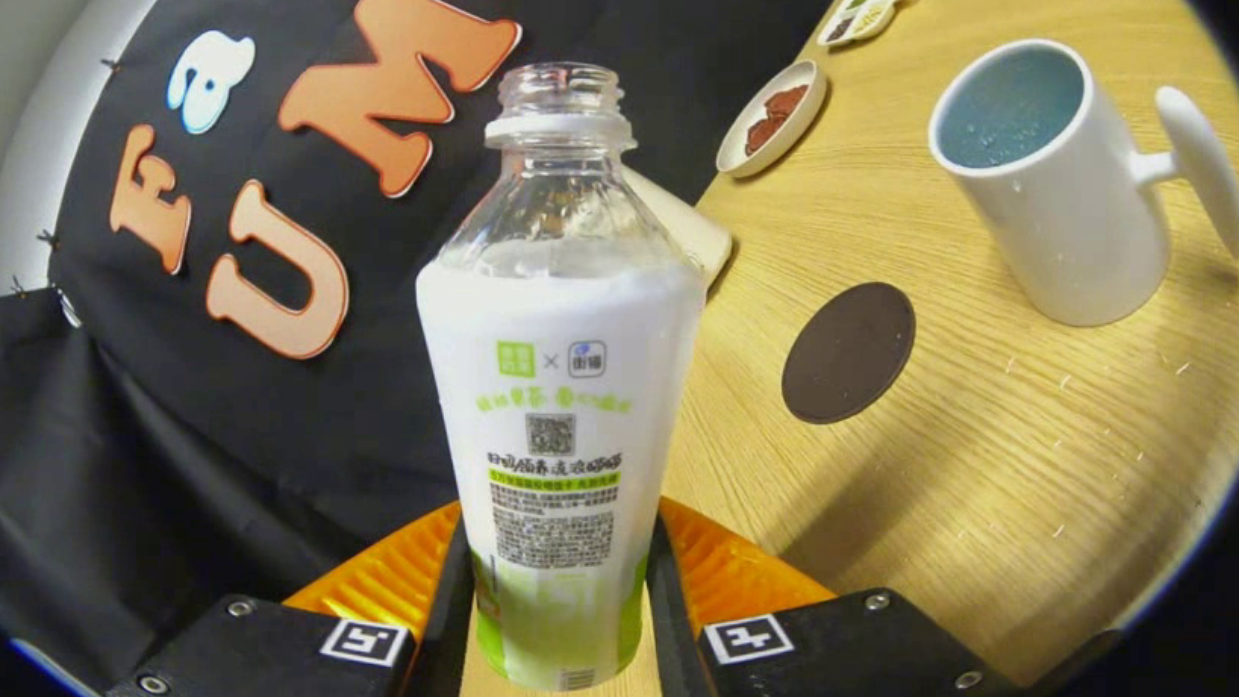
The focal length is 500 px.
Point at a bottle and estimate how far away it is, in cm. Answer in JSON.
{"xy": [562, 399], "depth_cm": 8.5}
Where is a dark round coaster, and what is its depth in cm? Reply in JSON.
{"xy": [848, 353], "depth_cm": 25.3}
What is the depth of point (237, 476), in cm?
76.2
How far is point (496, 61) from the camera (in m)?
0.653
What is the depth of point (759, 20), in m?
0.643
